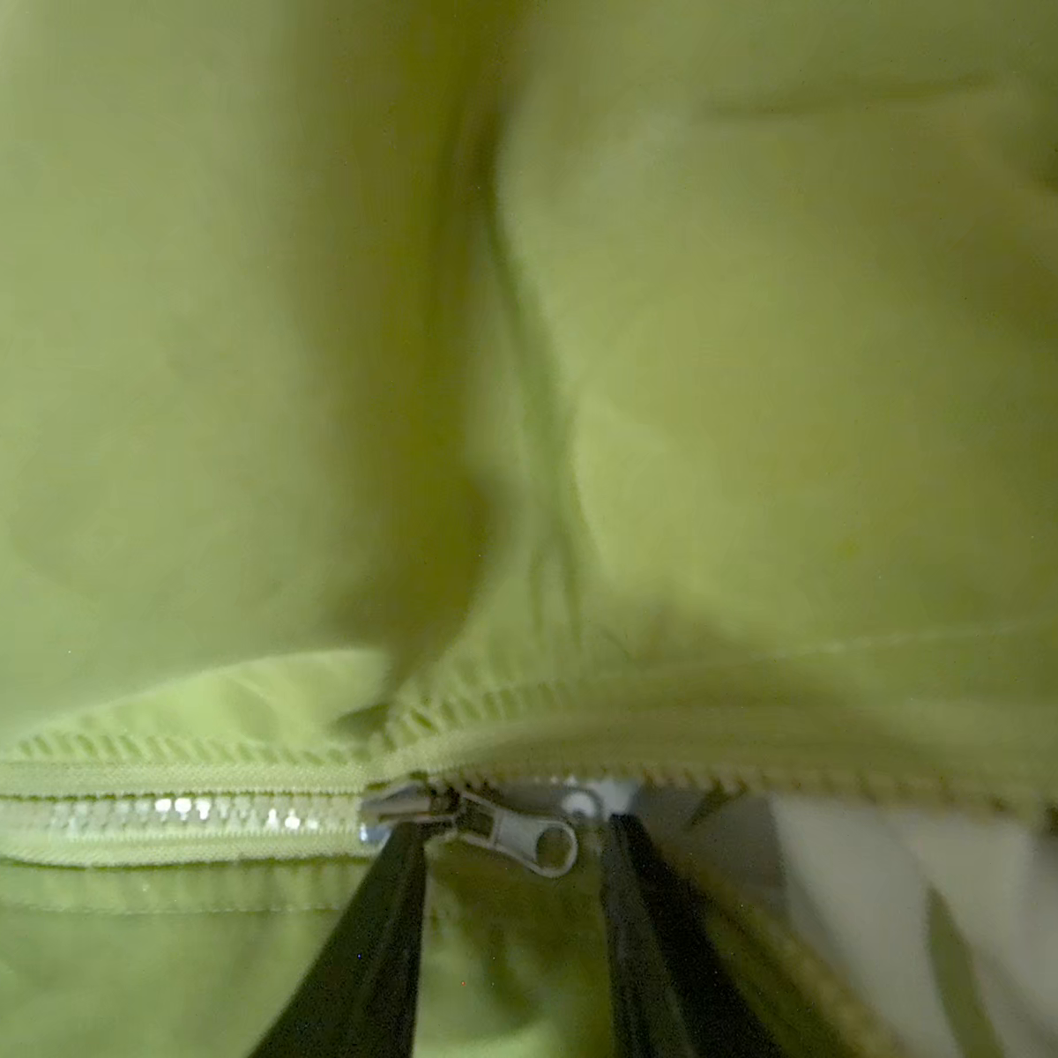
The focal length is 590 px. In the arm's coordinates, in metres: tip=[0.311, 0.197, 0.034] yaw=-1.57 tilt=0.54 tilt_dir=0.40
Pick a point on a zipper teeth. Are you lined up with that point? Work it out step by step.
Zipper teeth: pixel (162, 815)
Going straight down, the gripper lands at: (509, 853)
Gap right in the image ≈ -0.060 m
Gap up in the image ≈ 0.002 m
Image right, in the arm's axes = (cos(yaw), sin(yaw)) = (cos(-1.57), sin(-1.57)) = (0.001, -1.000)
Image up, in the arm's axes = (-sin(yaw), cos(yaw)) = (1.000, 0.001)
Move = gap right × image right + gap up × image up = -0.060 × (0.001, -1.000) + 0.002 × (1.000, 0.001) = (0.002, 0.060) m
New position = tip + move = (0.311, 0.197) + (0.002, 0.060) = (0.313, 0.257) m
Distance to move = √(0.002² + 0.060²) = 0.060 m
Lined up (within 0.02 m)? 0.060 ≥ 0.02, so no
